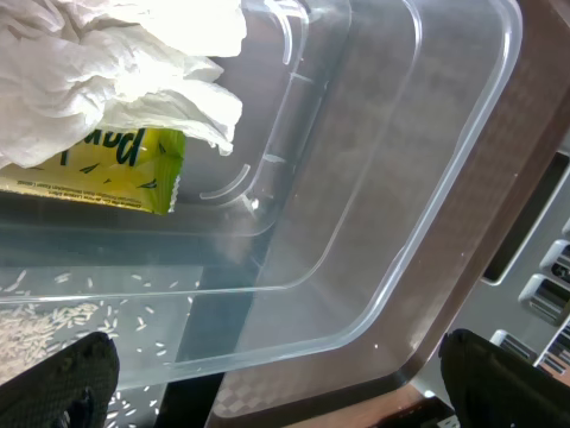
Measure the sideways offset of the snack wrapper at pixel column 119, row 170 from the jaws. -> Seen from the wrist camera, the snack wrapper at pixel column 119, row 170 is offset from the fingertips by 0.062 m to the left.
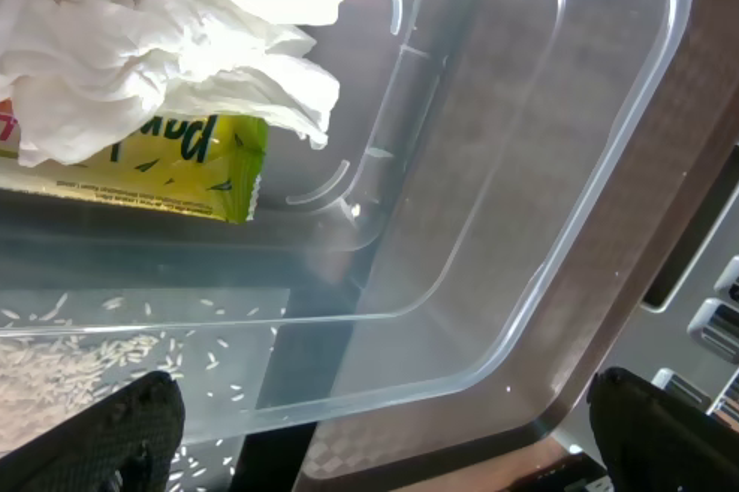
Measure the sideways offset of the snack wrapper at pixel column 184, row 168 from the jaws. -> Seen from the wrist camera, the snack wrapper at pixel column 184, row 168 is offset from the fingertips by 0.062 m to the left.
